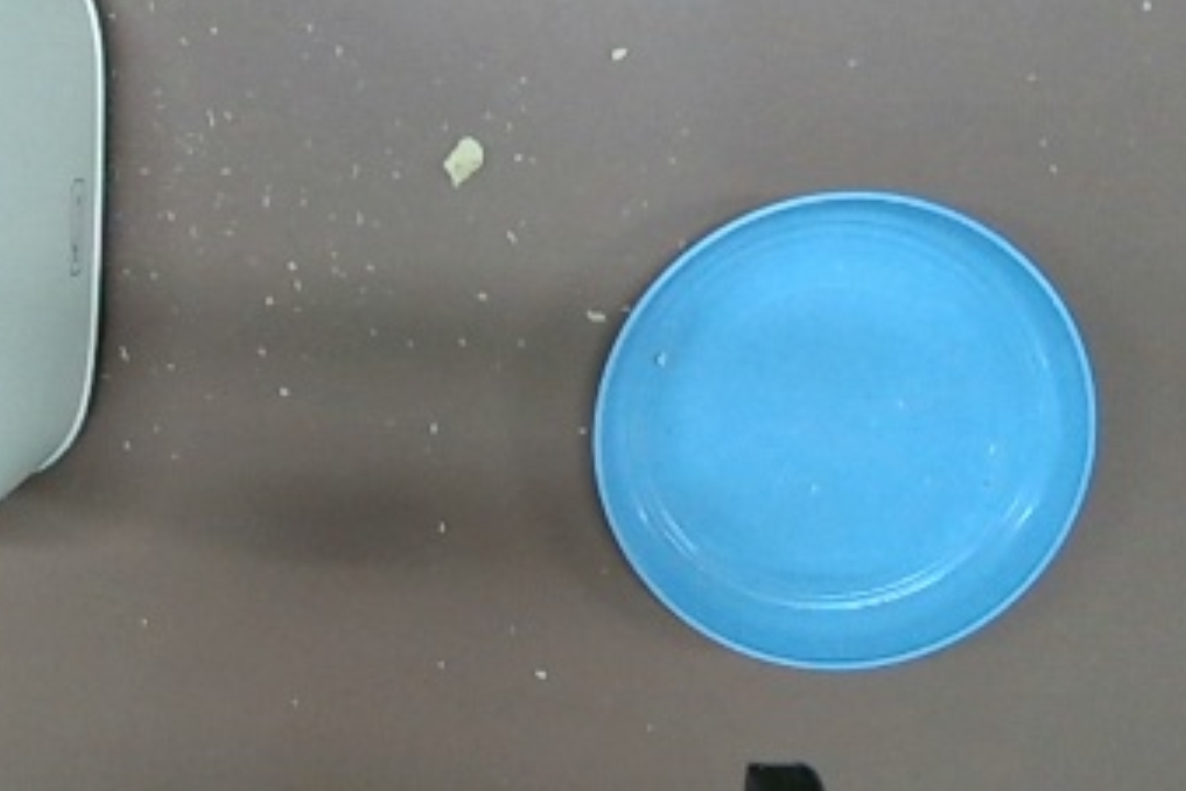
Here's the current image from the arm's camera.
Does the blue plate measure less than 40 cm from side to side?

Yes.

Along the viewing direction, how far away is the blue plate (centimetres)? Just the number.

55.6

